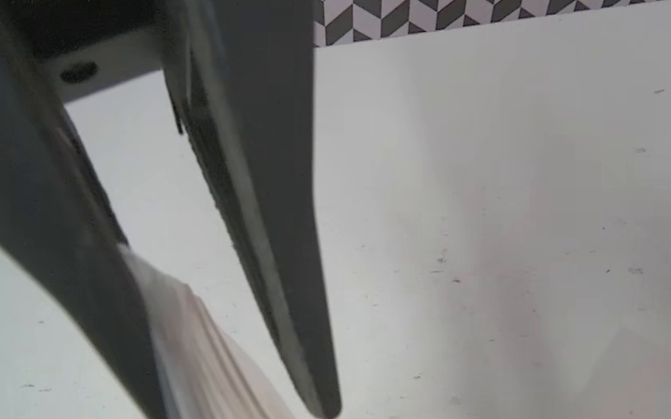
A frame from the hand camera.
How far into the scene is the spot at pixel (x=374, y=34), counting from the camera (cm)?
around 55.2 cm
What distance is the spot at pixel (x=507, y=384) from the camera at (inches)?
around 10.3 in
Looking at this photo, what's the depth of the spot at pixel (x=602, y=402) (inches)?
around 10.1 in
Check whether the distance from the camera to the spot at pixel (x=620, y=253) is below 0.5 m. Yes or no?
yes
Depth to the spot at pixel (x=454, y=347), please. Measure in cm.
around 27.5 cm
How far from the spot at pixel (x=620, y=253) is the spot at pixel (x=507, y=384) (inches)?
around 4.5 in
